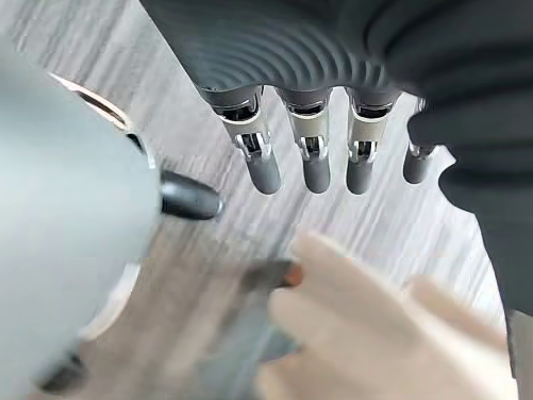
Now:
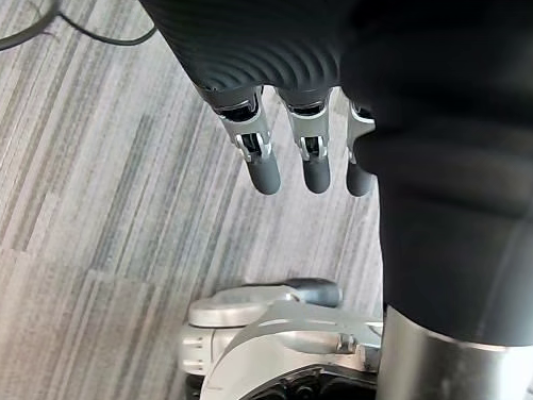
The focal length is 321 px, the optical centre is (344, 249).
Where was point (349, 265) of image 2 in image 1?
[231, 177]
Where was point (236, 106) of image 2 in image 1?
on the gripper
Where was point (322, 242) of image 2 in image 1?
[204, 144]
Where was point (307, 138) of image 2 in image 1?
on the gripper
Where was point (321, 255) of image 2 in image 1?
[200, 159]
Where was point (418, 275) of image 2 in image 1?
on the gripper
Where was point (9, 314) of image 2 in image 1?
out of view
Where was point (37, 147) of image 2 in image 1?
out of view
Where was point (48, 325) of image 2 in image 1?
out of view
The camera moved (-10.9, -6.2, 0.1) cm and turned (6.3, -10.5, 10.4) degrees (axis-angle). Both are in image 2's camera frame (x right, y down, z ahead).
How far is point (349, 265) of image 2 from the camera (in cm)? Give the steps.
In image 1: (231, 177)
Lens distortion: small
Corrected for the turn = (231, 177) rotated by (-6.3, 10.5, -10.4) degrees = (288, 231)
Parallax in x = 288 - 349 = -61 px
Pixels from centre = 288 - 344 = -56 px
Depth = (focal length · move right - pixels from centre · move ahead) / parallax = (321 · (-10.9) - (-56) · 0.1) / (-61) = (-3498.9 - (-5.6)) / (-61) = -3493.3 / (-61) = 57.3 cm
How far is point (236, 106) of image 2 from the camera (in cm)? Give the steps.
In image 1: it moves with the camera, so can't triangulate
Depth ≈ 12.7 cm
